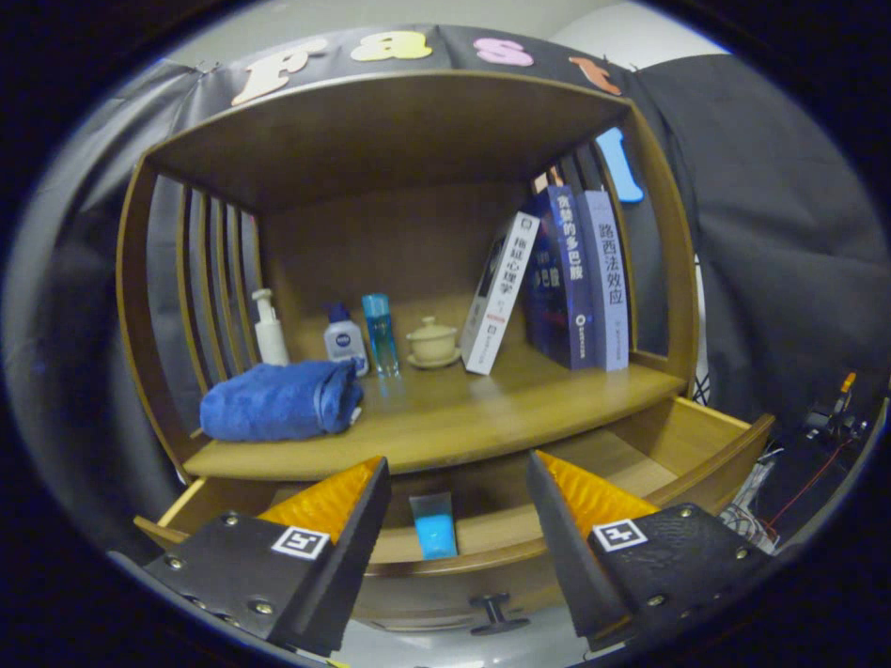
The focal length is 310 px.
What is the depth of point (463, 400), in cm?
33.2
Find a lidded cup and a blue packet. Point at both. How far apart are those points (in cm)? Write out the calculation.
Lidded cup: pixel (432, 343), depth ≈ 46.1 cm
Blue packet: pixel (434, 525), depth ≈ 23.0 cm
Difference across the image ≈ 18.9 cm
Depth difference = 46.1 − 23.0 = 23.1 cm
Straight-line distance = √(difference across the image² + depth difference²) = √(18.9² + 23.1²) = 29.8 cm
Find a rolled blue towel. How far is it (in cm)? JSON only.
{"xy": [280, 400], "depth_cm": 25.2}
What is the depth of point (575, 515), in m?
0.086
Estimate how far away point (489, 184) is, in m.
0.532
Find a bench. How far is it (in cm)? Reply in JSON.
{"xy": [451, 419], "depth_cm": 28.7}
